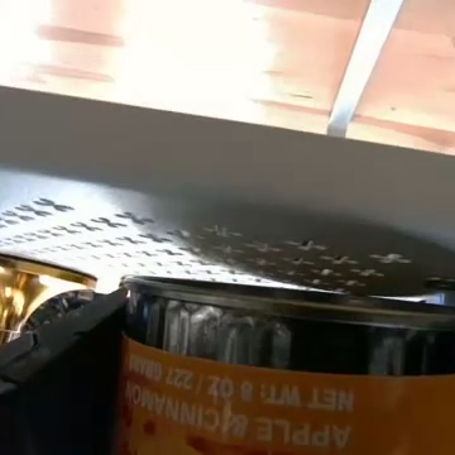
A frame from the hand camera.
The gap from the gripper tips to the squat silvery candle holder at pixel (298, 367) is around 5.1 centimetres.
